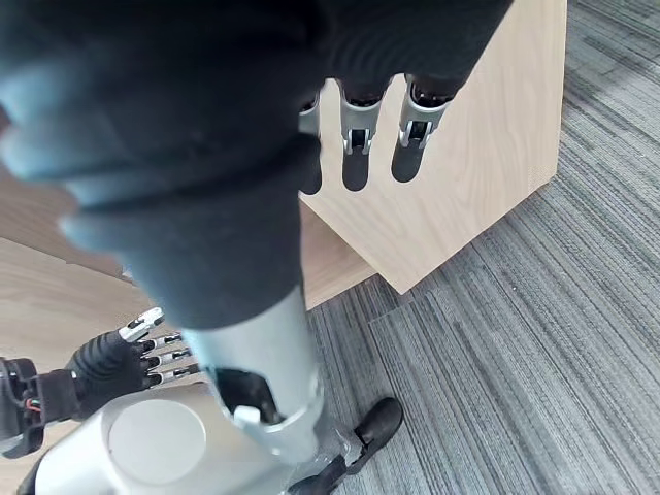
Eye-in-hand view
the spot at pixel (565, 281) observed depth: 61.9 cm
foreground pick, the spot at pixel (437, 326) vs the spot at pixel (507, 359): The spot at pixel (507, 359)
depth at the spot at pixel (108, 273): 58.5 cm
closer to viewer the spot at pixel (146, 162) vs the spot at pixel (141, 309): The spot at pixel (146, 162)
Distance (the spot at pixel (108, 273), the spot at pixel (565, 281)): 88.3 cm
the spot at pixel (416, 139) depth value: 13.6 cm
